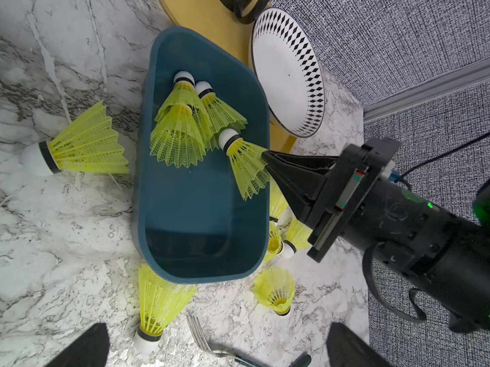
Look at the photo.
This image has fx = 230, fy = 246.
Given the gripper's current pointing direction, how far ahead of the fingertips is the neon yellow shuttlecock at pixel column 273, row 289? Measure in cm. 18.4 centimetres in the pointing direction.
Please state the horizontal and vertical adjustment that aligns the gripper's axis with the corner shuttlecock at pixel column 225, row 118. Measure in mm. Move the gripper 16 millimetres right and 53 millimetres up.
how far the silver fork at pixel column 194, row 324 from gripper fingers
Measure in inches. 7.8 inches.
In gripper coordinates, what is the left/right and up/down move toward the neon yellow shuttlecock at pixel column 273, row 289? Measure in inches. You'd move 3.5 inches right and 6.5 inches down.
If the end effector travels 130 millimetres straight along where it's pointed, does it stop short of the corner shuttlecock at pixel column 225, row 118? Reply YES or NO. YES
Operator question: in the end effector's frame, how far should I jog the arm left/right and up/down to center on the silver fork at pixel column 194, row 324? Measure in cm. The in-plane displacement from the gripper axis to the silver fork at pixel column 194, row 324 amounts to 2.2 centimetres left and 15.6 centimetres down.
